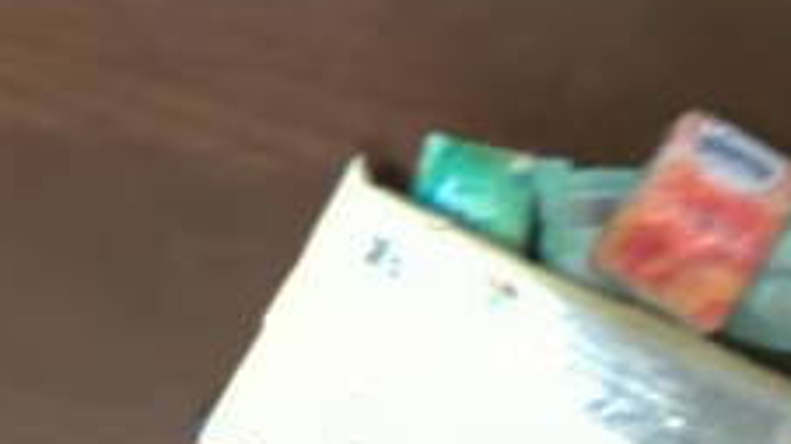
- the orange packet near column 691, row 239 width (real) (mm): 53
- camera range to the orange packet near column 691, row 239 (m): 0.43
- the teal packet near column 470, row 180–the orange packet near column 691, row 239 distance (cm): 10
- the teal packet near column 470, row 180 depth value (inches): 19
